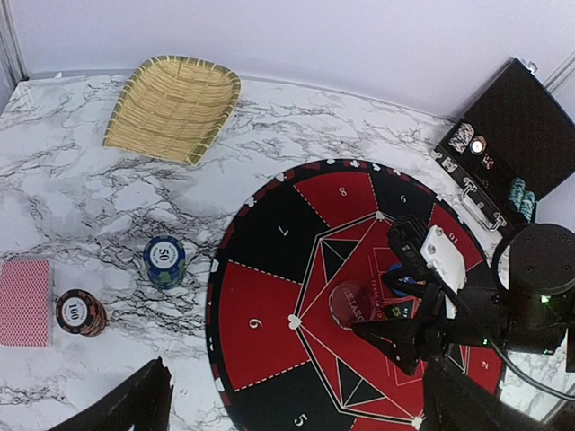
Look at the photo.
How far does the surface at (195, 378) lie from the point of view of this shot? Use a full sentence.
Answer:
The distance from the camera to the surface at (195, 378) is 263 millimetres.
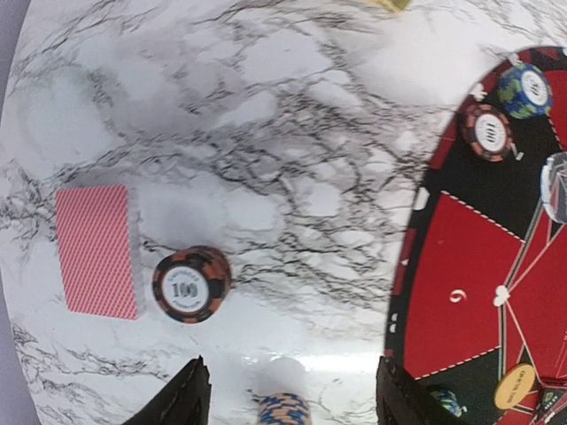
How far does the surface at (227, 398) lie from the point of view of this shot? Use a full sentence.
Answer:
The distance from the camera to the surface at (227, 398) is 194 millimetres.
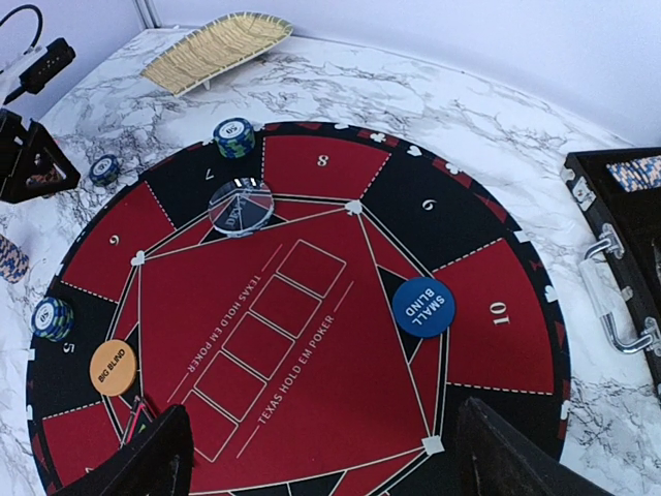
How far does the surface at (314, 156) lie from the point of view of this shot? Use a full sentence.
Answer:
The distance from the camera to the surface at (314, 156) is 348 millimetres.
